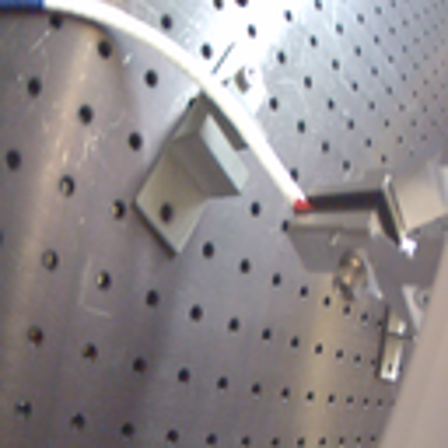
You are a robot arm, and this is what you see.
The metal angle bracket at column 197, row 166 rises 2.6cm from the tabletop.
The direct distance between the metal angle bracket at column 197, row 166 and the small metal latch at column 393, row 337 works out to 19.7cm.
